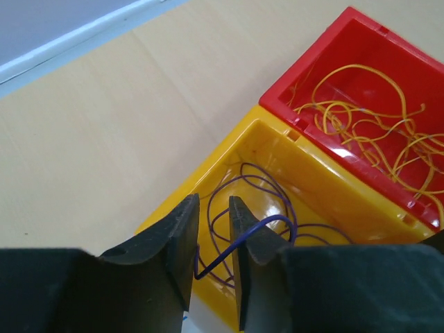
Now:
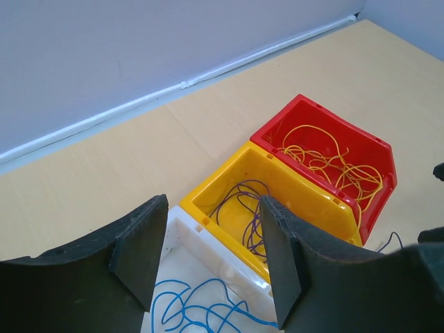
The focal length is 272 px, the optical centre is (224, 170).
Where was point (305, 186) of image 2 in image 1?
[351, 191]
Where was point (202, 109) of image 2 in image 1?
[190, 35]
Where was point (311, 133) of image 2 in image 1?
[363, 78]
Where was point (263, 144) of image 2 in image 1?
[281, 112]
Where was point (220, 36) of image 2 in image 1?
out of view
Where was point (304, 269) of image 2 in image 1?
on the gripper
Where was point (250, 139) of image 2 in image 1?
[260, 103]
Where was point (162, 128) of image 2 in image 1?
[130, 70]
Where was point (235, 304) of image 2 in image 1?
out of view
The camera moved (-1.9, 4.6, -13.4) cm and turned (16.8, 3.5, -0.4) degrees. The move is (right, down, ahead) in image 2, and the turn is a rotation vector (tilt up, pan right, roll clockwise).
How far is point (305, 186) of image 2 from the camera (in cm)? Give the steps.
Same point in image 1: (351, 191)
Lens distortion: small
Corrected for the turn = (351, 191) rotated by (-16.8, -3.5, 0.4) degrees = (339, 275)
Parallax in y = 275 − 186 = 89 px
Pixels from centre = 275 − 170 = 105 px
Depth = (focal length × move down − pixels from centre × move ahead) / parallax = (272 × 4.6 − 105 × (-13.4)) / 89 = (1251.2 − (-1407)) / 89 = 2658.2 / 89 = 29.9 cm
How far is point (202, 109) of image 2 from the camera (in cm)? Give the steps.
Same point in image 1: (190, 35)
Lens distortion: small
Corrected for the turn = (190, 35) rotated by (-16.8, -3.5, 0.4) degrees = (177, 123)
Parallax in x = 177 − 202 = -25 px
Pixels from centre = 177 − 224 = -47 px
Depth = (focal length × move right − pixels from centre × move ahead) / parallax = (272 × (-1.9) − (-47) × (-13.4)) / (-25) = (-516.8 − 629.8) / (-25) = -1146.6 / (-25) = 45.9 cm
